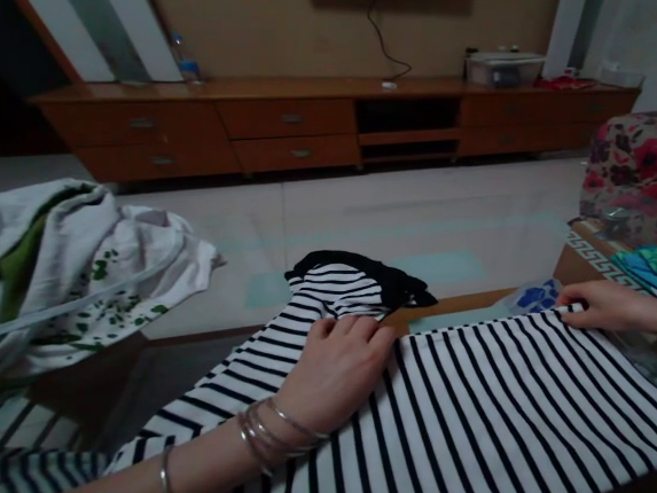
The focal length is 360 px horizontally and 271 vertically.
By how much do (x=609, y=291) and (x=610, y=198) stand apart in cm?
91.0

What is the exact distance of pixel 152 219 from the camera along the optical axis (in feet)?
1.92

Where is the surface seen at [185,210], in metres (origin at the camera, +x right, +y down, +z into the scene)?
(-0.687, -0.249, 2.212)

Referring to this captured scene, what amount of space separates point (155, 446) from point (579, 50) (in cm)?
261.9

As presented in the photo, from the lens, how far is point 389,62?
67.80 inches

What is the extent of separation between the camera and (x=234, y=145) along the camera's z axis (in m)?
1.69

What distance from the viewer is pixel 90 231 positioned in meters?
0.50

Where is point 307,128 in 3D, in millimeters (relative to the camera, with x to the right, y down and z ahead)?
(-67, -662, 1613)

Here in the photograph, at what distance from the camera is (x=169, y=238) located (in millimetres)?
547

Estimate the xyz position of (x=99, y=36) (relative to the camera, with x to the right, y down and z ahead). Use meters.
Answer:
(-0.790, -1.032, 1.657)

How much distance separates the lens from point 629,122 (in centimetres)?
78.9

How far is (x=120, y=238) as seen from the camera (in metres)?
0.50

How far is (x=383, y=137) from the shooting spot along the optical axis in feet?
5.38

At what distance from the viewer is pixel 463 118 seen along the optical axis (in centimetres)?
155.9

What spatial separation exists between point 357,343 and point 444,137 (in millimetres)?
1625
